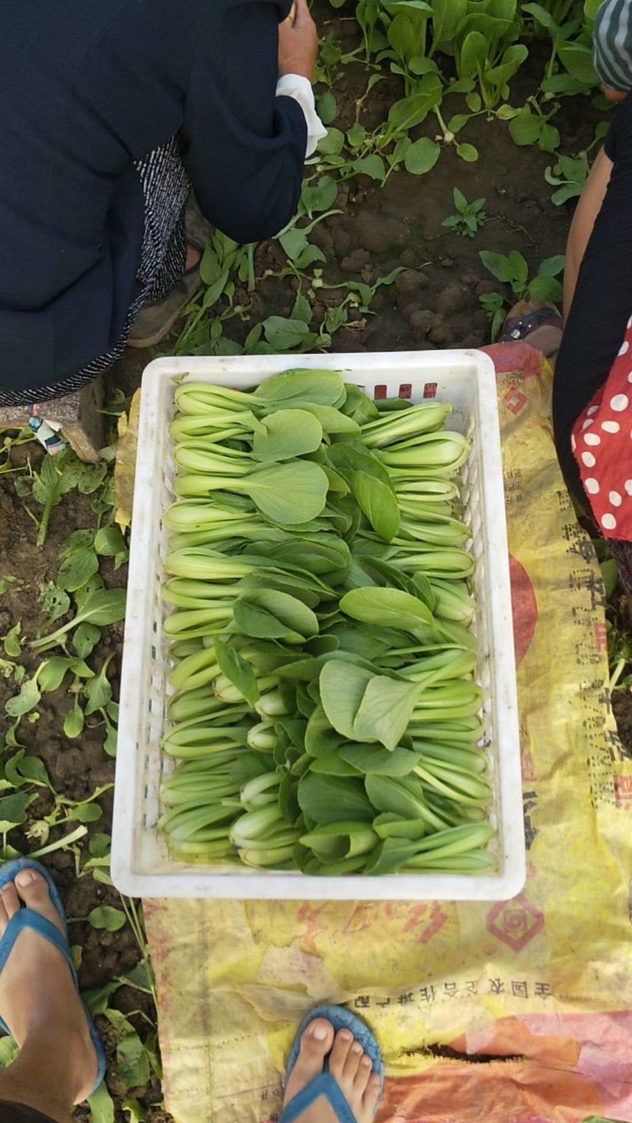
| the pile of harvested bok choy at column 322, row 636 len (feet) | 1.8 |
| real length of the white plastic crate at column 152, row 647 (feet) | 2.0 |
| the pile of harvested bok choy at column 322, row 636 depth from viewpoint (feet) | 3.9 |
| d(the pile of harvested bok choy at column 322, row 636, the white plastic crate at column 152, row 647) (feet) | 0.7 |
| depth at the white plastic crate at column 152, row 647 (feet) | 4.2 |
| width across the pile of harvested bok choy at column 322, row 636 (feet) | 1.0 |
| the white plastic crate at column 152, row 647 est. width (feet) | 1.4 |
